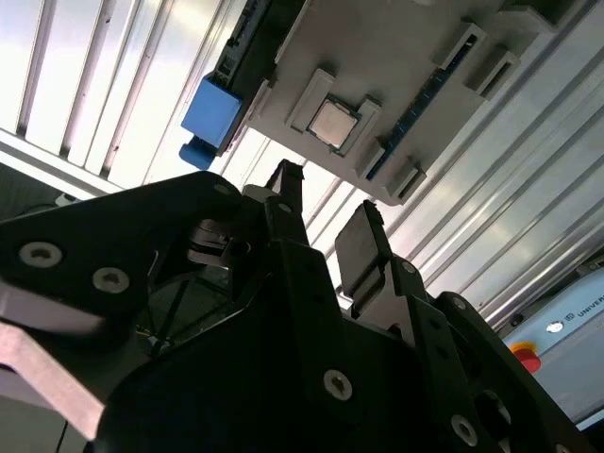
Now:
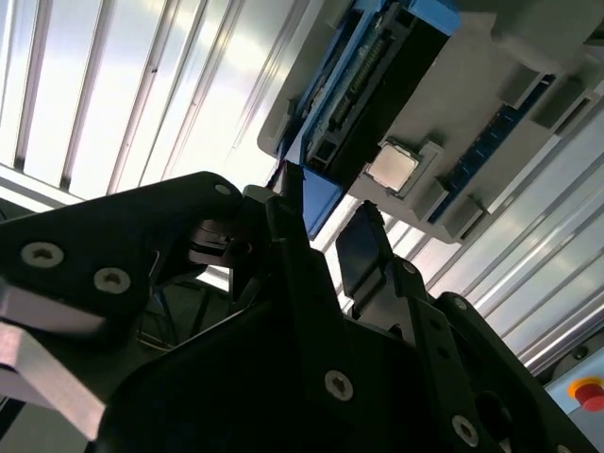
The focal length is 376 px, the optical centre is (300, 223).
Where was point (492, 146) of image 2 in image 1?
[423, 106]
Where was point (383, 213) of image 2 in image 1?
[326, 171]
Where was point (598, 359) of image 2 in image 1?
[530, 325]
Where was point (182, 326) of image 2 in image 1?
[159, 309]
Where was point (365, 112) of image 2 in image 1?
[259, 28]
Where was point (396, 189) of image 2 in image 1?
[337, 146]
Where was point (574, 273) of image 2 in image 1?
[510, 242]
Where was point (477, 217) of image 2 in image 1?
[412, 176]
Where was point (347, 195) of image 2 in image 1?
[294, 153]
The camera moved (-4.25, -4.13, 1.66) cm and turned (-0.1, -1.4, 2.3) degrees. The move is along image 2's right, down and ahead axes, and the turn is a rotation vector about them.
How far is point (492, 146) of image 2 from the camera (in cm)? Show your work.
In image 1: (423, 106)
Lens distortion: small
Without the rotation = (423, 106) rotated by (0.1, 1.4, -2.3) degrees = (428, 99)
Parallax in x = 428 - 492 = -64 px
Pixels from centre = 428 - 300 = 128 px
Depth = (focal length * move right - pixels from centre * move ahead) / parallax = (376 * (-4.25) - 128 * 1.66) / (-64) = (-1598 - 212.48) / (-64) = -1810.48 / (-64) = 28.3 cm
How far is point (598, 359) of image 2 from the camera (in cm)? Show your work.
In image 1: (530, 325)
Lens distortion: small
Without the rotation = (530, 325) rotated by (0.1, 1.4, -2.3) degrees = (547, 316)
Parallax in x = 547 - 598 = -51 px
Pixels from centre = 547 - 300 = 247 px
Depth = (focal length * move right - pixels from centre * move ahead) / parallax = (376 * (-4.25) - 247 * 1.66) / (-51) = (-1598 - 410.02) / (-51) = -2008.02 / (-51) = 39.4 cm
